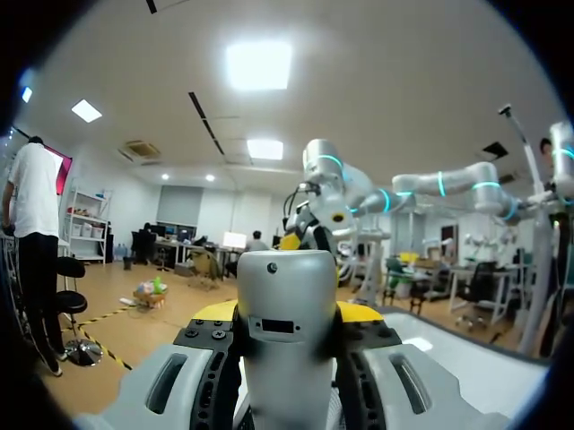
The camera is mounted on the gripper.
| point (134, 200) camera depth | 12.6 ft |
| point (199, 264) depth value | 10.6 ft |
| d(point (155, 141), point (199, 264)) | 8.3 ft |
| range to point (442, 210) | 13.6 ft |
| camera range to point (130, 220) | 12.3 ft |
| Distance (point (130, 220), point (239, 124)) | 13.3 ft |
